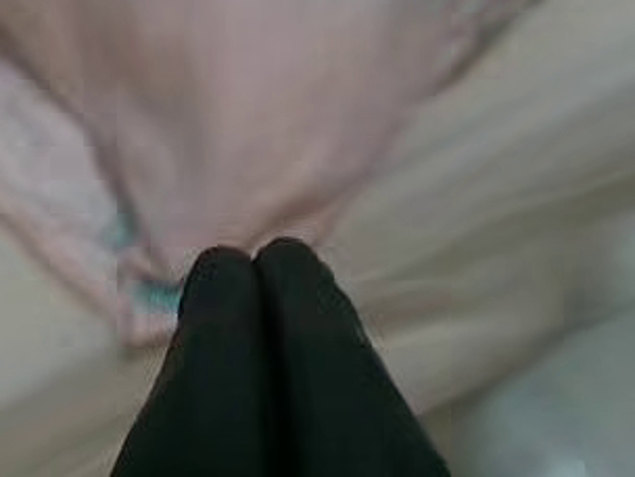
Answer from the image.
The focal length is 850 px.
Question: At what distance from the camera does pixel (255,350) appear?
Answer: 8.0 centimetres.

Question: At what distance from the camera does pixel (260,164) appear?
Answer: 29.9 centimetres.

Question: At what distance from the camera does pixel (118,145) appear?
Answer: 30.6 centimetres.

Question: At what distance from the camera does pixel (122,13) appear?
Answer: 28.9 centimetres.

